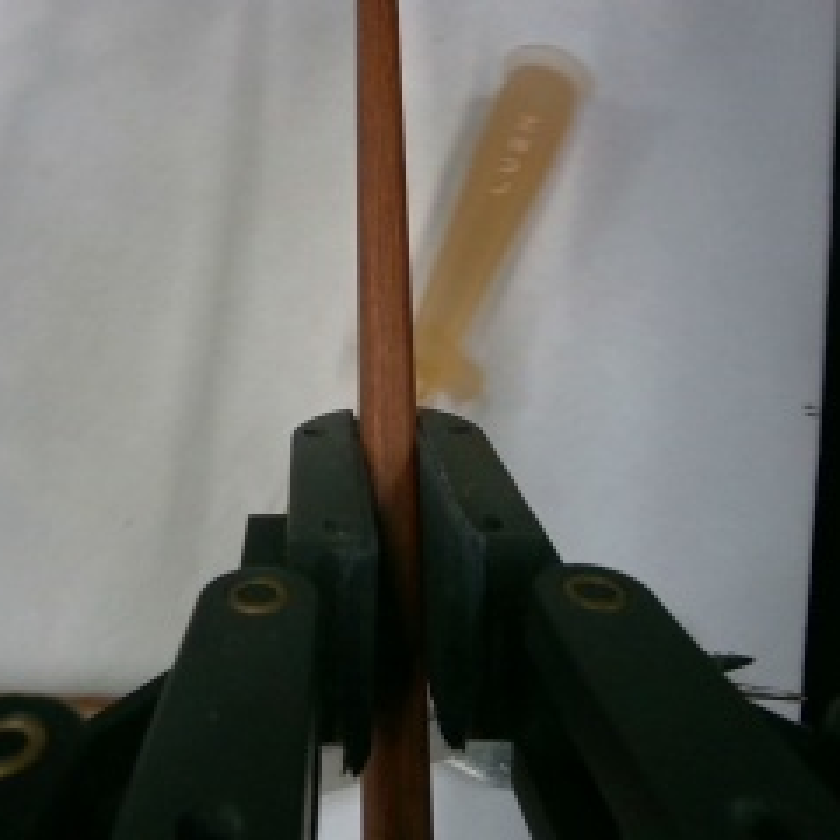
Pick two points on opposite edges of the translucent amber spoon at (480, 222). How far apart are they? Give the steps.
Real size ~ 1.4 cm
Edge pixels: (452, 212), (515, 234)
Apparent size = sqrt((515 - 452)**2 + (234 - 212)**2) = 67 px
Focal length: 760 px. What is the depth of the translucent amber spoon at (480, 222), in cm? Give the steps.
Distance from the camera = focal length * real size / apparent size = 760 * 1.4 / 67 = 15.9 cm
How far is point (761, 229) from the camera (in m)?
0.172
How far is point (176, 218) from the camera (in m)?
0.185
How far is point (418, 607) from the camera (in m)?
0.089
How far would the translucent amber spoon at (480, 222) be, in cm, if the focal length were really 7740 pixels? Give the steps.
Distance from the camera = focal length * real size / apparent size = 7740 * 1.4 / 67 = 161.7 cm
